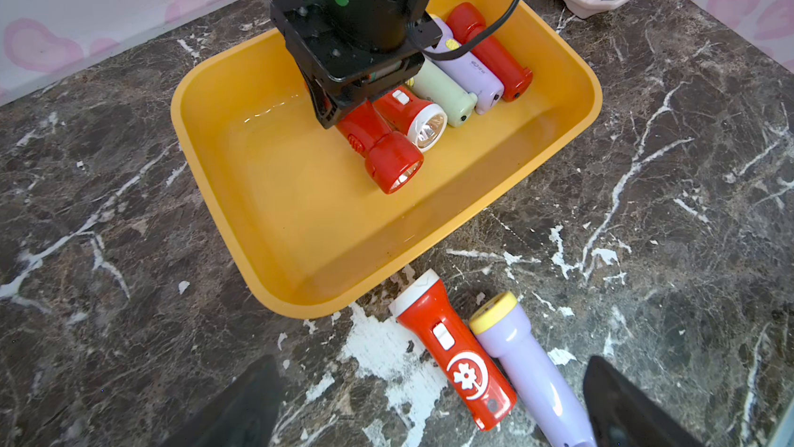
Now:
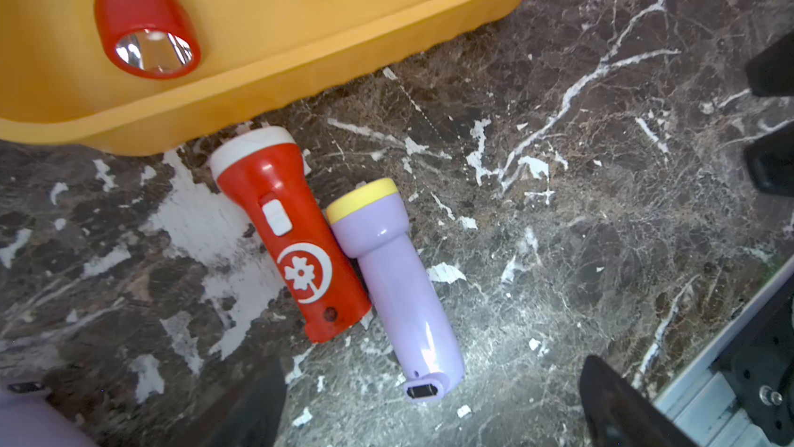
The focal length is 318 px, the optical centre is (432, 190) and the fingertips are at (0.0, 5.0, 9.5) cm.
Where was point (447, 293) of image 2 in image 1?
[564, 373]
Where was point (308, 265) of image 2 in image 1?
[470, 369]
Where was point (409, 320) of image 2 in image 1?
[550, 401]
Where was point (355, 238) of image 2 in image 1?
[497, 342]
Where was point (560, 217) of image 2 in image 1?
[637, 293]
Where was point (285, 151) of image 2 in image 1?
[439, 286]
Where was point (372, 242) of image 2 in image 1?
[510, 343]
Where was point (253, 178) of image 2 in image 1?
[424, 311]
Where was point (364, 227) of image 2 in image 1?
[502, 333]
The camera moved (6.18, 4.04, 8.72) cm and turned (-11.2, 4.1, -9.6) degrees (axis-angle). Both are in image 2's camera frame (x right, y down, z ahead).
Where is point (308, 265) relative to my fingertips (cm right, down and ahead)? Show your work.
In image 1: (470, 369)
Lens distortion: small
Corrected for the turn = (470, 369) rotated by (11.2, -4.1, 9.6) degrees = (422, 296)
Shift in x = 422 − 308 = 114 px
Pixels from centre = 422 − 432 = -10 px
Depth = (focal length × move right − pixels from centre × move ahead) / shift = (318 × 6.18 − (-10) × 8.72) / 114 = (1965.24 − (-87.2)) / 114 = 2052.44 / 114 = 18.0 cm
Right of the camera ≈ -7.1 cm
Down from the camera ≈ 4.0 cm
Offset = (right, down, depth) − fingertips = (-7.1, 4.0, 18.0) − (0.0, 5.0, 9.5) = (-7.1, -1.0, 8.5) cm
Between the fingers? no
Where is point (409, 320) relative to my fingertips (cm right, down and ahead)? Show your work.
In image 1: (550, 401)
Lens distortion: small
Corrected for the turn = (550, 401) rotated by (11.2, -4.1, 9.6) degrees = (487, 330)
Shift in x = 487 − 409 = 78 px
Pixels from centre = 487 − 432 = 55 px
Depth = (focal length × move right − pixels from centre × move ahead) / shift = (318 × 6.18 − 55 × 8.72) / 78 = (1965.24 − 479.6) / 78 = 1485.64 / 78 = 19.0 cm
Right of the camera ≈ -1.4 cm
Down from the camera ≈ 7.3 cm
Offset = (right, down, depth) − fingertips = (-1.4, 7.3, 19.0) − (0.0, 5.0, 9.5) = (-1.4, 2.3, 9.5) cm
Between the fingers? no
